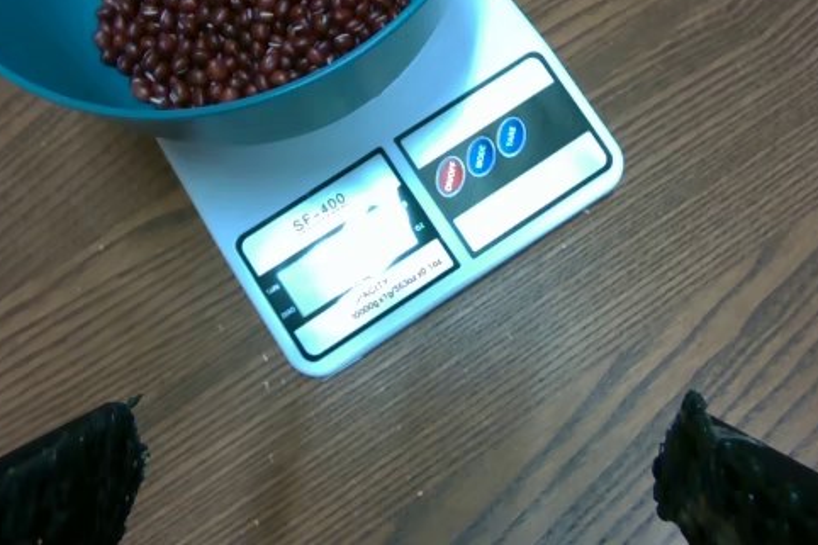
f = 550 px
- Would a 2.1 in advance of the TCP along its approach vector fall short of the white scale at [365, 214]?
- yes
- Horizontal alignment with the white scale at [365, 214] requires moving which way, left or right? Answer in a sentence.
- To center on the white scale at [365, 214], the arm must translate left.
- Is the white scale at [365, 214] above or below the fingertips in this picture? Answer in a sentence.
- The white scale at [365, 214] appears above the fingertips in the picture.
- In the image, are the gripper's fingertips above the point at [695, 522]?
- Yes.
